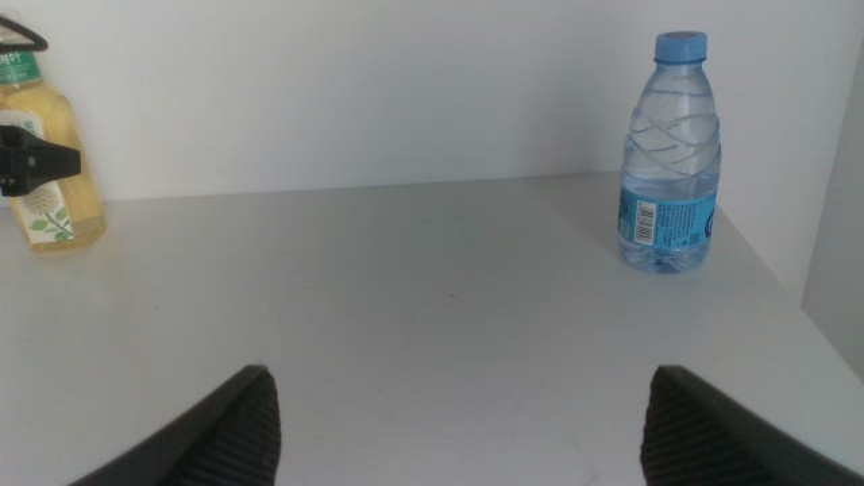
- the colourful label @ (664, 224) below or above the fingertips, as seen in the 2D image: above
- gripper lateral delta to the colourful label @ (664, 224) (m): 0.153 to the right
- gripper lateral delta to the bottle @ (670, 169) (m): 0.152 to the right
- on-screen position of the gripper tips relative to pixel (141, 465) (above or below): above
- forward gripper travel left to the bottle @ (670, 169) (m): 0.301
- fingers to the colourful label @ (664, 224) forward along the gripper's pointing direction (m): 0.300
